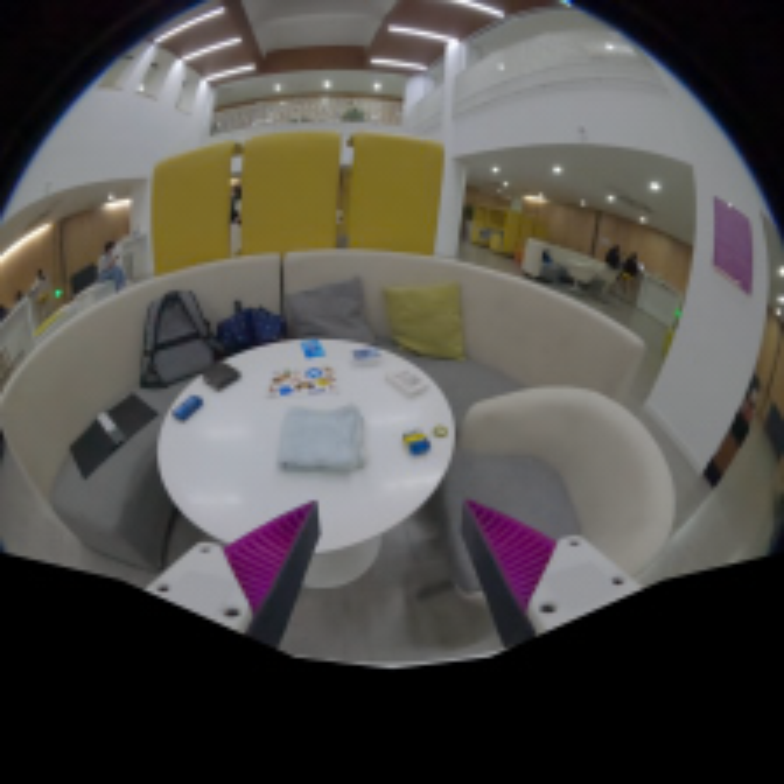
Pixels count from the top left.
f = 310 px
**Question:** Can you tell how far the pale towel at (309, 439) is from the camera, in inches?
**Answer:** It's roughly 26.9 inches from the lens.

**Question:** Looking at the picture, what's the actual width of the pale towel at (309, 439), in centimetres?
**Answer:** That'd be about 19.0 centimetres.

